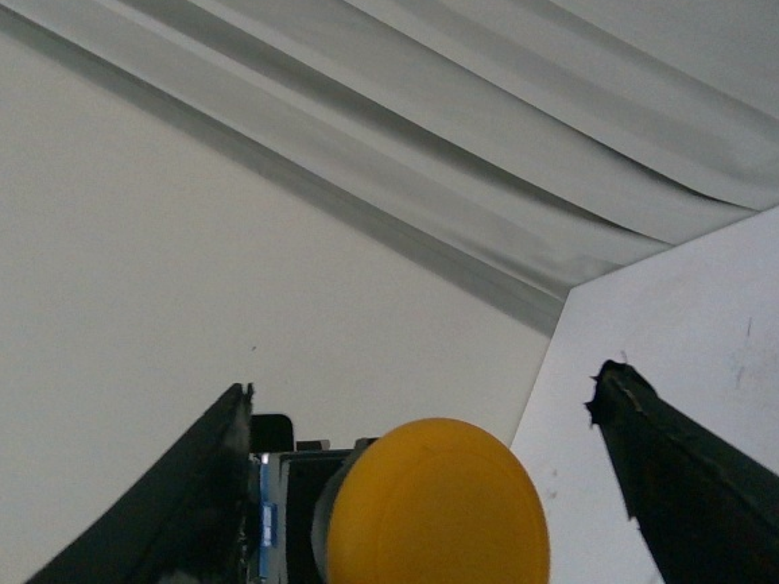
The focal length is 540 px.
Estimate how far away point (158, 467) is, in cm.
7.4
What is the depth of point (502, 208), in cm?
72.3
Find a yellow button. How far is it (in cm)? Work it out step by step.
Location: (438, 506)
Edges: (336, 501), (538, 501)
Apparent size = 538 - 336 = 202 px
True size ≈ 2.9 cm
Distance from the camera = focal length × true size / apparent size = 540 × 2.9 / 202 = 7.8 cm
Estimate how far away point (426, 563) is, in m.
0.070
